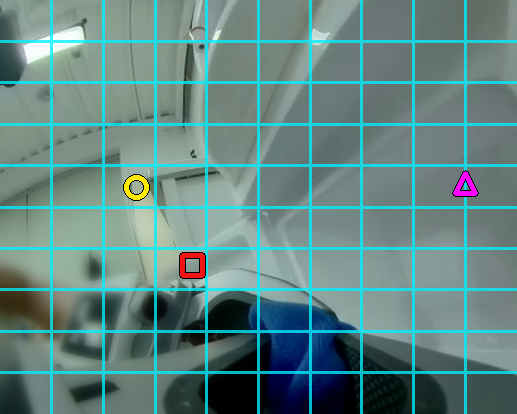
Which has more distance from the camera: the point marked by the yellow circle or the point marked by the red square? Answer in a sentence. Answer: The point marked by the yellow circle is farther.
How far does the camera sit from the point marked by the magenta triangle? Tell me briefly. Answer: Somewhere near 14.0 centimetres.
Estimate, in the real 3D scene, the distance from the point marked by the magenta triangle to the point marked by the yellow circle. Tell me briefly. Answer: Somewhere around 287.2 centimetres.
